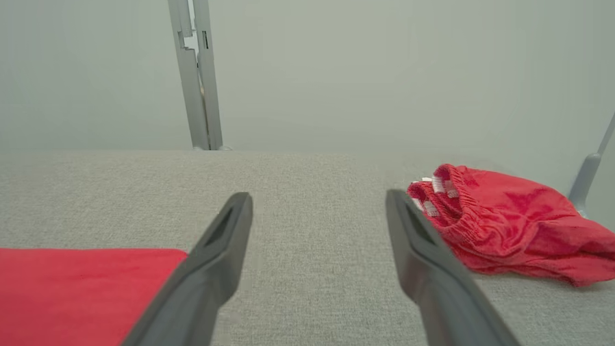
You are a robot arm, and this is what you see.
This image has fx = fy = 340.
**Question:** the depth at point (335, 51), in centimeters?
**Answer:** 72.0 cm

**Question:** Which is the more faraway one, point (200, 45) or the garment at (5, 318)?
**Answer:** point (200, 45)

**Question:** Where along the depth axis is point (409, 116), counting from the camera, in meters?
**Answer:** 0.780 m

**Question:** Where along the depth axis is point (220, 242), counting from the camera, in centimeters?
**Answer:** 8.8 cm

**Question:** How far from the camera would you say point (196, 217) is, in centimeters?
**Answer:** 34.0 cm

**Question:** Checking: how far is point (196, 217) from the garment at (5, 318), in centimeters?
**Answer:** 16.6 cm

